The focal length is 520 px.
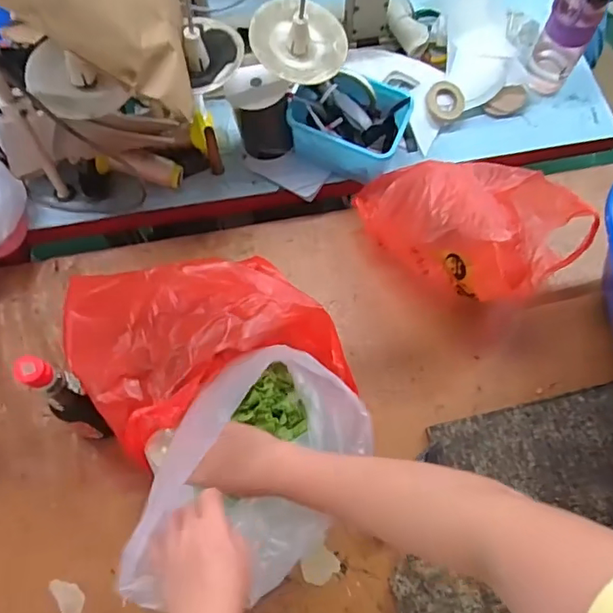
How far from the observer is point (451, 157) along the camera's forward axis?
2.817ft

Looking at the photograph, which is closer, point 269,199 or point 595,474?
point 595,474

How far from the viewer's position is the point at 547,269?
2.595 feet

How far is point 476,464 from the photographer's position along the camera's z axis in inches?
27.14

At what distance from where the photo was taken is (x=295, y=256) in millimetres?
834

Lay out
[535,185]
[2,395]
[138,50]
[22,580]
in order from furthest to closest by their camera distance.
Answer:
[535,185] → [2,395] → [22,580] → [138,50]

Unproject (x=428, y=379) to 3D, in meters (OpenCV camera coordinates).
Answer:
(0.184, 0.110, 0.757)

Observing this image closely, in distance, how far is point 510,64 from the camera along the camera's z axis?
89.5cm

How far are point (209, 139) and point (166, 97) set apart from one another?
17.8cm

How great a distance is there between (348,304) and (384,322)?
0.206ft

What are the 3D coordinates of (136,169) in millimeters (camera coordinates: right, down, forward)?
(-243, -194, 770)

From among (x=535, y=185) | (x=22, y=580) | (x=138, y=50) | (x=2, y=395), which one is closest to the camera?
(x=138, y=50)

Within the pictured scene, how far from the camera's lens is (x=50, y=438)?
2.325 feet

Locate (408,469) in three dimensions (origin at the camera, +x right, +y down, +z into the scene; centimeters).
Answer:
(8.0, 12.8, 39.1)

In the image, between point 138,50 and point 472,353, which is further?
point 472,353

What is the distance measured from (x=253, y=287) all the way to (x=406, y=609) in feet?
1.456

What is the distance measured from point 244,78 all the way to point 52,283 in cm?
42.0

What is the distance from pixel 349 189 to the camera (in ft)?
2.842

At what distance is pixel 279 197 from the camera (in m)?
0.835

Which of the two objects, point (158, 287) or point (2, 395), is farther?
point (2, 395)

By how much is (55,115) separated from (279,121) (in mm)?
302

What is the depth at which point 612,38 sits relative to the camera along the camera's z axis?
2.017 metres

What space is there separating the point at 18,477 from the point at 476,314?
0.685 m
